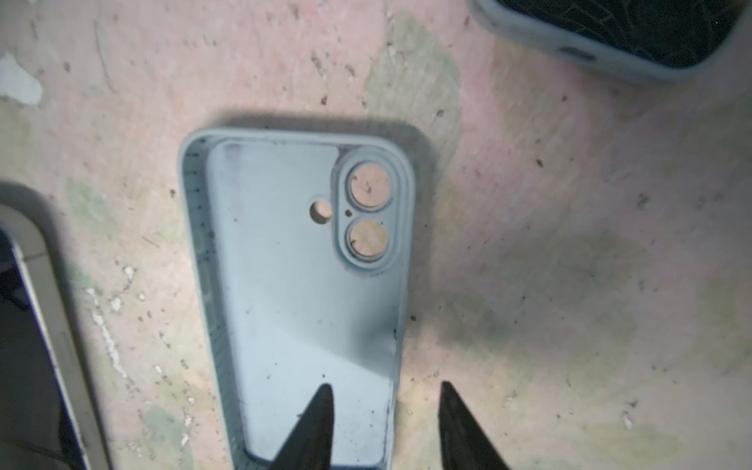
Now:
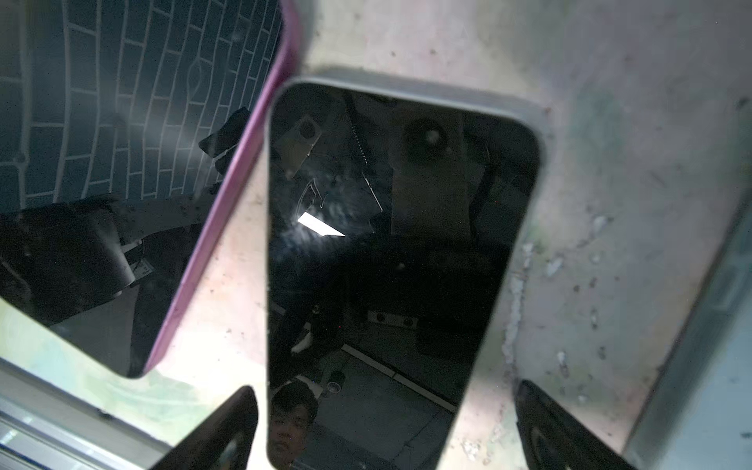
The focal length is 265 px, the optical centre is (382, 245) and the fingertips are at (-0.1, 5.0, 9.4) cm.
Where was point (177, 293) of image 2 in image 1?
out of view
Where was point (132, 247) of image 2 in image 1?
out of view
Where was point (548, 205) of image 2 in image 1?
[87, 260]
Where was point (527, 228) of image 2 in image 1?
[83, 277]
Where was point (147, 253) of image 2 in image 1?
out of view
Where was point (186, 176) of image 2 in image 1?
out of view
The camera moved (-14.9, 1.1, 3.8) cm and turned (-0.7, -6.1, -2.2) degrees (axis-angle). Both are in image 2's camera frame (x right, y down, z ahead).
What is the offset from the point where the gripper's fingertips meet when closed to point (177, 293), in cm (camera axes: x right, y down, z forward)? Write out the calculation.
Match in image 1: out of view, so can't triangulate
Depth by eye ≈ 9.3 cm
Right of the camera = (x − centre x) × depth / focal length = (177 − 382) × 9.3 / 265 = -7.2 cm
Down from the camera = (y − centre y) × depth / focal length = (293 − 245) × 9.3 / 265 = 1.7 cm
From the fingertips = (right, down, depth) − fingertips = (-7.2, 1.7, 9.3) − (-0.1, 5.0, 9.4) = (-7.1, -3.3, -0.1) cm
Would the fingertips close on that exact spot? no
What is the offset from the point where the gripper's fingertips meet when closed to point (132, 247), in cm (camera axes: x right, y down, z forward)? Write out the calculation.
Match in image 1: out of view, so can't triangulate
Depth by eye ≈ 8.8 cm
Right of the camera = (x − centre x) × depth / focal length = (132 − 382) × 8.8 / 265 = -8.3 cm
Down from the camera = (y − centre y) × depth / focal length = (247 − 245) × 8.8 / 265 = 0.1 cm
From the fingertips = (right, down, depth) − fingertips = (-8.3, 0.1, 8.8) − (-0.1, 5.0, 9.4) = (-8.2, -4.9, -0.6) cm
Would the fingertips close on that exact spot? no
